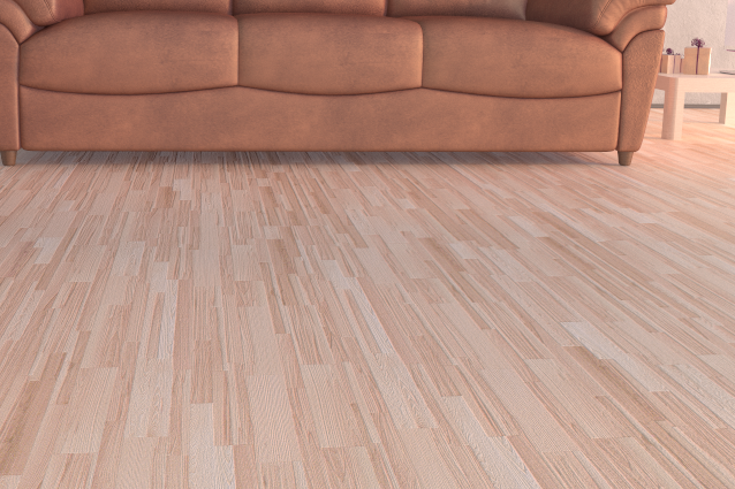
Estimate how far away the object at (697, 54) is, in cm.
407.0
